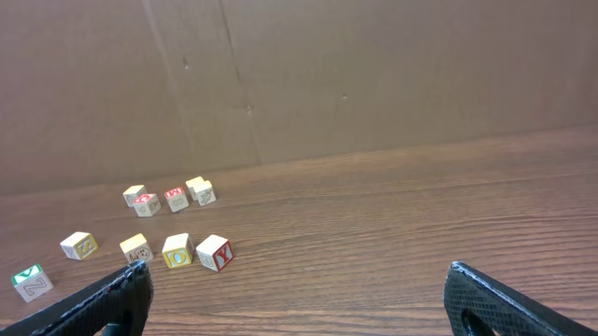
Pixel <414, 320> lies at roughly 27.3 cm from the camera.
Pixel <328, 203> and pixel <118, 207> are 42.1 cm apart.
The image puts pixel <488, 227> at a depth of 36.1 cm.
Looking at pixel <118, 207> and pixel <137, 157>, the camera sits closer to pixel <118, 207>.
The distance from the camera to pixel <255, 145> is 64.3 cm.
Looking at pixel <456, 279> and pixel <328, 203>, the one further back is pixel <328, 203>.
